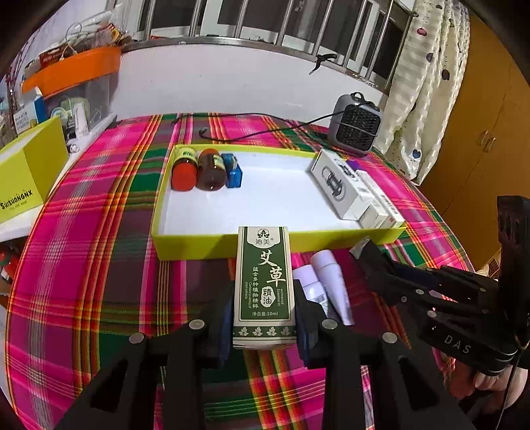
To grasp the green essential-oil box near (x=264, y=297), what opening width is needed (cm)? 2.9
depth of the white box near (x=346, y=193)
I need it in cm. 22.4
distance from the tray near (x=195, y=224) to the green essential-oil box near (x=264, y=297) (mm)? 121
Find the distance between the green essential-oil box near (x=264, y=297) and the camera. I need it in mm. 97
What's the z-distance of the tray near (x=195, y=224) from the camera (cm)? 19.1
